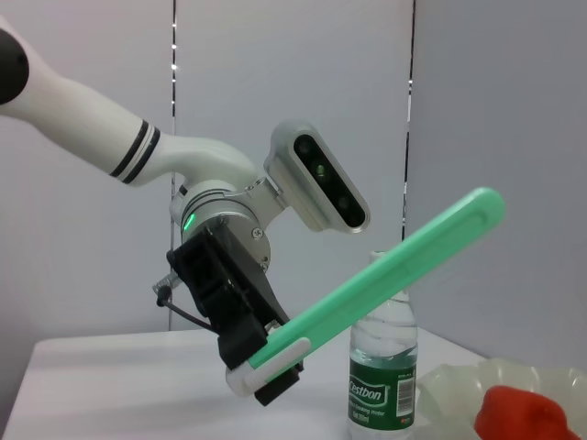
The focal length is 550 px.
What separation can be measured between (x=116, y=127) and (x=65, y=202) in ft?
1.33

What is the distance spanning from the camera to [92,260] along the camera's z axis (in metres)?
0.85

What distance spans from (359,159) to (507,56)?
29.7 centimetres

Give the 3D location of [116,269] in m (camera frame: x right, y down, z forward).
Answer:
(-0.282, 0.073, 0.861)

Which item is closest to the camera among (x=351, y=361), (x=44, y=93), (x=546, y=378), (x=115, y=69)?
(x=44, y=93)

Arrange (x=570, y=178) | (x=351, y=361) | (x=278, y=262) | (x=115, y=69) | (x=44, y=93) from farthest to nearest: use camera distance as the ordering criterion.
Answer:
(x=278, y=262)
(x=115, y=69)
(x=570, y=178)
(x=351, y=361)
(x=44, y=93)

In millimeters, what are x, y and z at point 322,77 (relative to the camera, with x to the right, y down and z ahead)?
(38, -242, 934)

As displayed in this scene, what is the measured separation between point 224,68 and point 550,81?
0.48 metres

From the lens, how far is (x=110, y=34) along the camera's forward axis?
0.83 metres

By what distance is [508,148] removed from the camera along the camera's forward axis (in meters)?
0.76

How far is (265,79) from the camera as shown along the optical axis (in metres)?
0.91

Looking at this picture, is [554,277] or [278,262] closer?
[554,277]

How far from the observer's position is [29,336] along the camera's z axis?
82.4 cm

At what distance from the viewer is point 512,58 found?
75.2cm

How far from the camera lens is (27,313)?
0.82 m

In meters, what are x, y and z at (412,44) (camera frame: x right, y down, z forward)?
(0.196, -0.308, 0.972)

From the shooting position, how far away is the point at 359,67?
0.95 metres

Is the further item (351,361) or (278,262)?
(278,262)

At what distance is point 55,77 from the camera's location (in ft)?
1.49

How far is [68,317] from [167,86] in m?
0.38

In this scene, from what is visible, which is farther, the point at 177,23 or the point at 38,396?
the point at 177,23

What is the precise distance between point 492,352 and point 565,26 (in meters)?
0.44

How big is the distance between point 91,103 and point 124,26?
42.2cm
